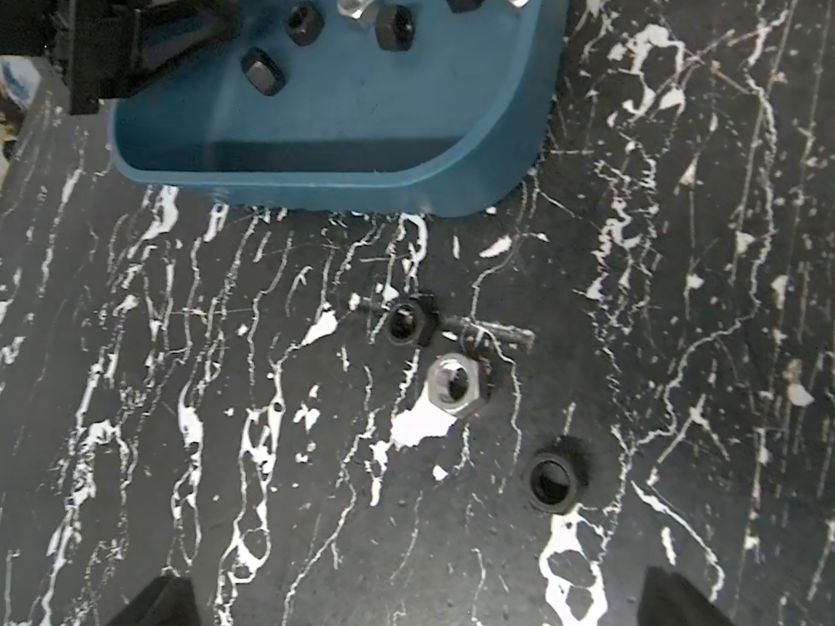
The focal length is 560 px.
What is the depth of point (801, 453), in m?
0.18
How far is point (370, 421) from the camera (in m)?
0.26
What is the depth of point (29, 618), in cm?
34.1
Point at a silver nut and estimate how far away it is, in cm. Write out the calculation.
Position in the image: (456, 378)
Endpoints: (428, 370), (486, 399)
Span in pixels = sqrt((486 - 428)^2 + (399 - 370)^2) = 65 px
True span ≈ 2.8 cm
Depth = focal length * true span / span in pixels = 560 * 2.8 / 65 = 24.1 cm
